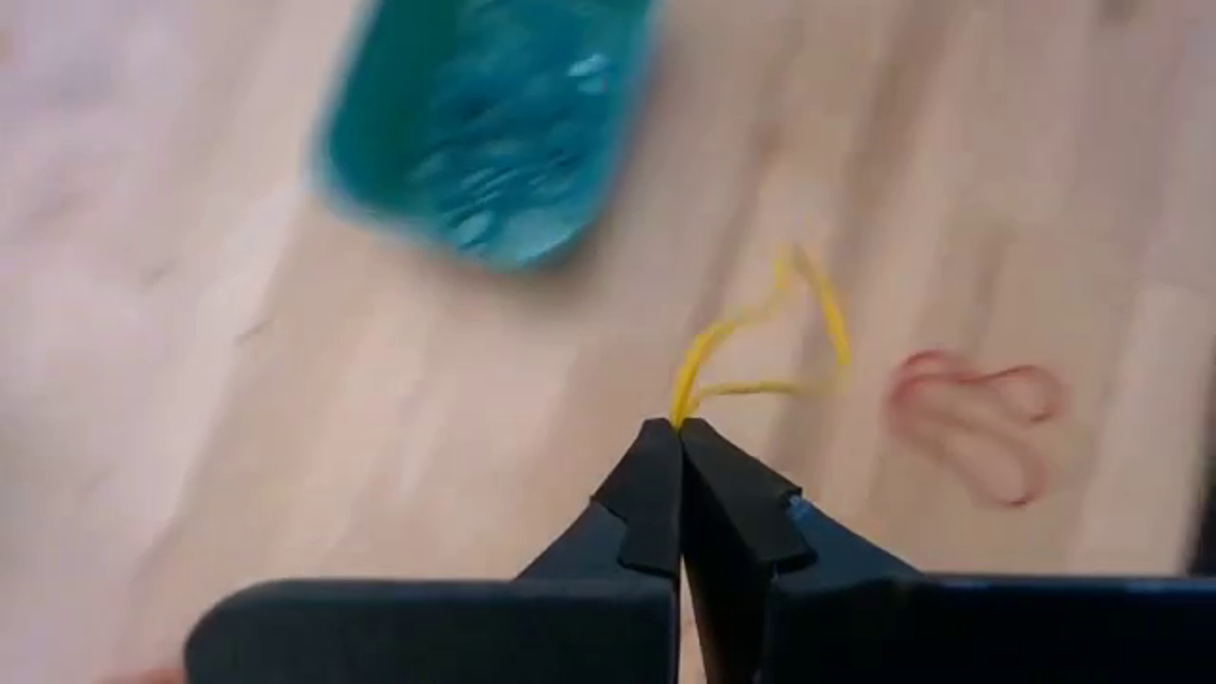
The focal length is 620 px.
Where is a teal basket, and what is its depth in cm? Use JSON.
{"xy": [470, 151], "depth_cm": 28.0}
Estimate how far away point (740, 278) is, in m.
0.279
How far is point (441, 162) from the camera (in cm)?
27.7
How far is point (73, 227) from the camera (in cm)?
27.8
